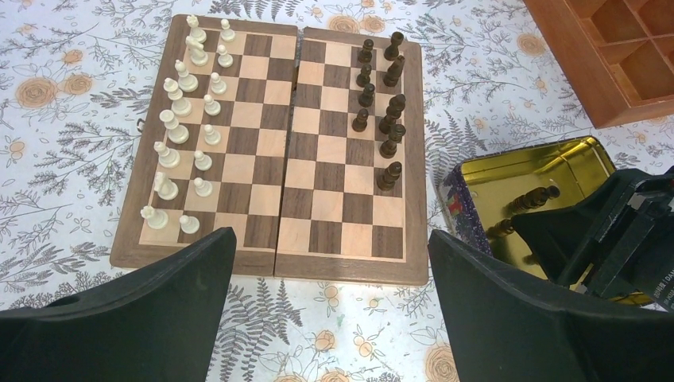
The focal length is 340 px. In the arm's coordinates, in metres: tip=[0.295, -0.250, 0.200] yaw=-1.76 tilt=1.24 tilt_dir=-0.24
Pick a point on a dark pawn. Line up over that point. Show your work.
Dark pawn: pixel (392, 173)
Where the gripper would land: (312, 285)
Gap right in the image ≈ 0.067 m
Gap up in the image ≈ 0.094 m
Image right, in the arm's axes = (cos(yaw), sin(yaw)) = (cos(-1.76), sin(-1.76)) = (-0.188, -0.982)
Image up, in the arm's axes = (-sin(yaw), cos(yaw)) = (0.982, -0.188)
Move = gap right × image right + gap up × image up = 0.067 × (-0.188, -0.982) + 0.094 × (0.982, -0.188) = (0.080, -0.083) m
Target = tip + move = (0.295, -0.250) + (0.080, -0.083) = (0.375, -0.333) m
Length of the move = √(0.080² + (-0.083)²) = 0.115 m
Lined up before the move (within 0.02 m)? 0.115 ≥ 0.02, so no
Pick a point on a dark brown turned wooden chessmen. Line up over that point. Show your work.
Dark brown turned wooden chessmen: pixel (368, 44)
Where the gripper would land: (312, 285)
Gap right in the image ≈ 0.052 m
Gap up in the image ≈ 0.252 m
Image right, in the arm's axes = (cos(yaw), sin(yaw)) = (cos(-1.76), sin(-1.76)) = (-0.188, -0.982)
Image up, in the arm's axes = (-sin(yaw), cos(yaw)) = (0.982, -0.188)
Move = gap right × image right + gap up × image up = 0.052 × (-0.188, -0.982) + 0.252 × (0.982, -0.188) = (0.238, -0.098) m
Target = tip + move = (0.295, -0.250) + (0.238, -0.098) = (0.533, -0.348) m
Length of the move = √(0.238² + (-0.098)²) = 0.257 m
Lined up before the move (within 0.02 m)? 0.257 ≥ 0.02, so no
